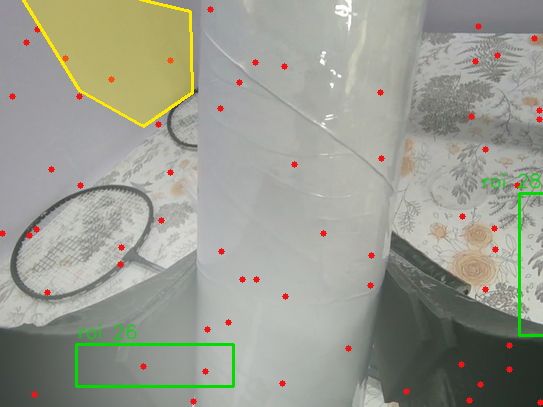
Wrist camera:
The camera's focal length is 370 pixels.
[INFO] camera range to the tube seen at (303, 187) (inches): 3.4
